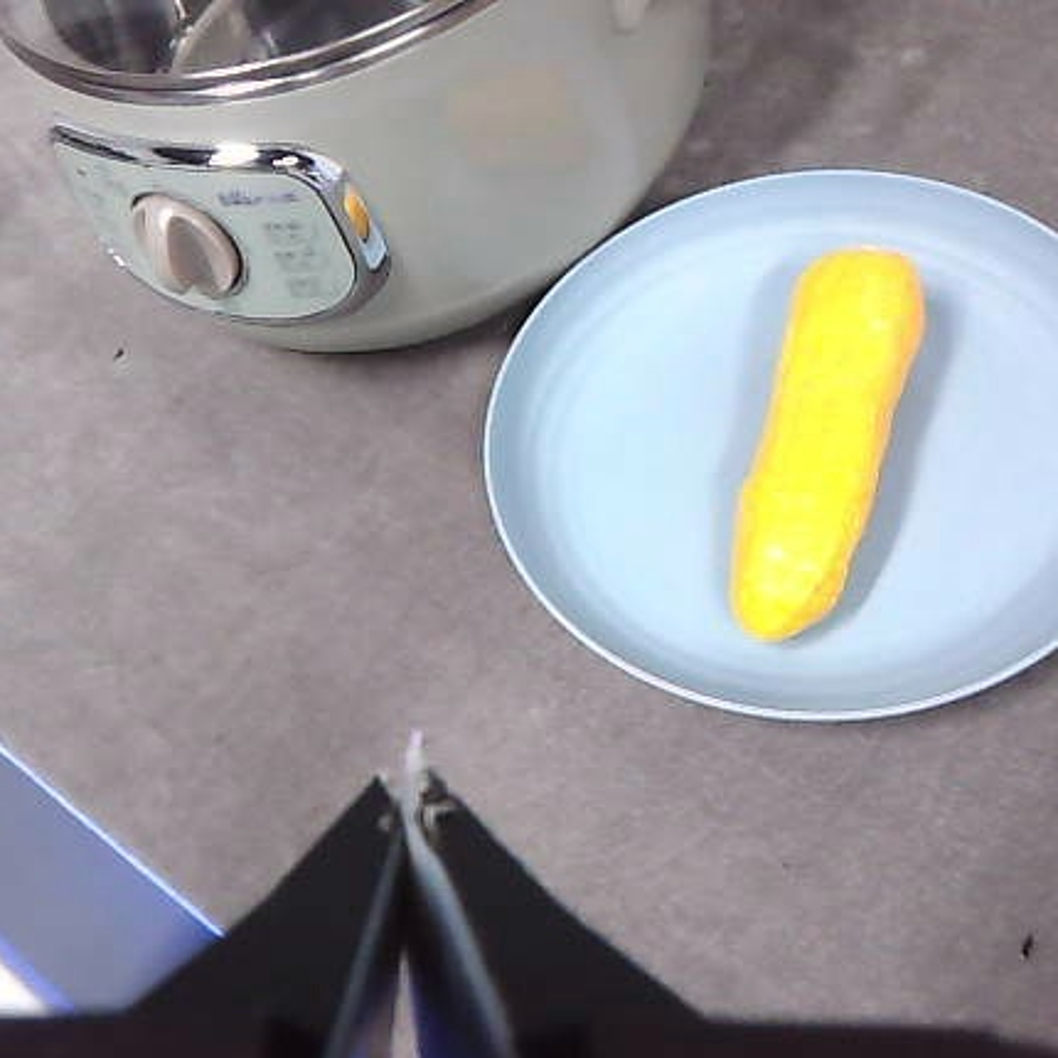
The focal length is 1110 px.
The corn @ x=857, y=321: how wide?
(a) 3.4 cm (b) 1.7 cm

(a) 3.4 cm

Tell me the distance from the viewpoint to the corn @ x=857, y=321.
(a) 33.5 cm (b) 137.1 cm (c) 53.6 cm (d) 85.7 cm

(a) 33.5 cm

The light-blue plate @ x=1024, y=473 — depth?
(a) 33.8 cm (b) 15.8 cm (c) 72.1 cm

(a) 33.8 cm

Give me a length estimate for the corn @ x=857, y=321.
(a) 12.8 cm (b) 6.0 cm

(a) 12.8 cm

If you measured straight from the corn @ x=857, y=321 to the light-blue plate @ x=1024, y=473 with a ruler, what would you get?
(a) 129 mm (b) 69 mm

(b) 69 mm

